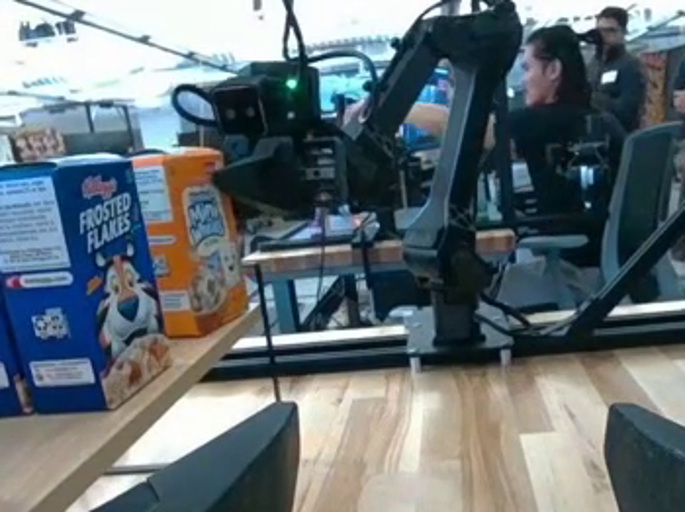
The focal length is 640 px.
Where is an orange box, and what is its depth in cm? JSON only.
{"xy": [188, 210], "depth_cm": 39.7}
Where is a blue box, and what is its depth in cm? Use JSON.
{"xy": [61, 210], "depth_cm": 28.9}
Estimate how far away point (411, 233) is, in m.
0.74
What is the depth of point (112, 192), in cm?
33.1
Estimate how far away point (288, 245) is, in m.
1.97
